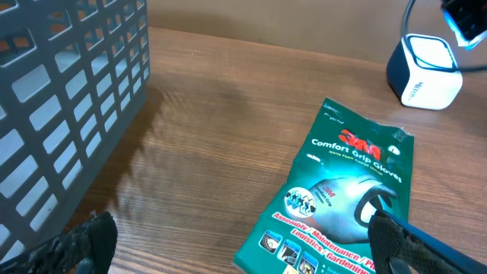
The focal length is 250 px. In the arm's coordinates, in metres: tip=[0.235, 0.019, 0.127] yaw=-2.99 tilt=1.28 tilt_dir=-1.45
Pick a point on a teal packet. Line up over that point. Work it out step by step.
Teal packet: at (348, 178)
Spot straight below the gripper: below the picture
Gap right in the picture ≈ 0.129 m
Gap up in the picture ≈ 0.122 m
Picture right, in the arm's axes = (cos(yaw), sin(yaw)) = (cos(-2.99), sin(-2.99)) = (-0.989, -0.151)
Picture up, in the arm's axes = (-sin(yaw), cos(yaw)) = (0.151, -0.989)
Move = gap right × picture right + gap up × picture up = 0.129 × (-0.989, -0.151) + 0.122 × (0.151, -0.989) = (-0.109, -0.140) m
Goal = tip + move = (0.235, 0.019) + (-0.109, -0.140) = (0.126, -0.121) m
Length of the move = √((-0.109)² + (-0.140)²) = 0.177 m
Lined up to begin with (within 0.02 m)? 0.177 ≥ 0.02, so no
